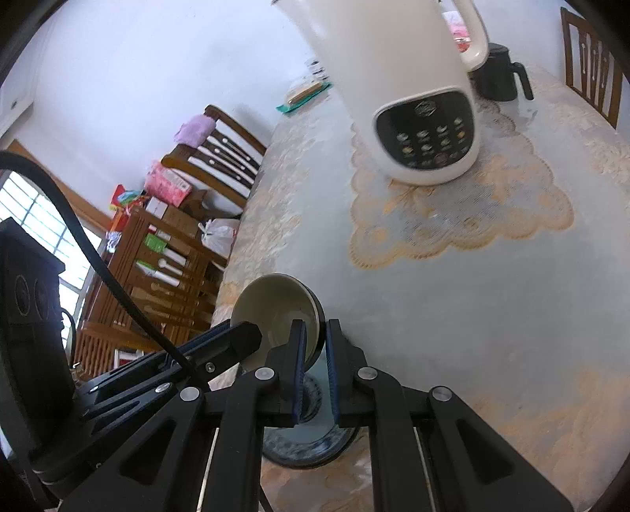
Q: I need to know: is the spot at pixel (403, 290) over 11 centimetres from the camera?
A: Yes
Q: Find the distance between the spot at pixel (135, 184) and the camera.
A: About 148.8 centimetres
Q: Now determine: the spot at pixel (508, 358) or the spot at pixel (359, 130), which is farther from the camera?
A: The spot at pixel (359, 130)
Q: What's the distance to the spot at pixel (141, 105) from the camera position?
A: About 94.8 centimetres
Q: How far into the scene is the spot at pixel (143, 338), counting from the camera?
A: About 50.6 centimetres
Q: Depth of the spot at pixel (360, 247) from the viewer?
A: About 29.9 centimetres
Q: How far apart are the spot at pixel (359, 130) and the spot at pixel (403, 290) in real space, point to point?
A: About 20.3 centimetres
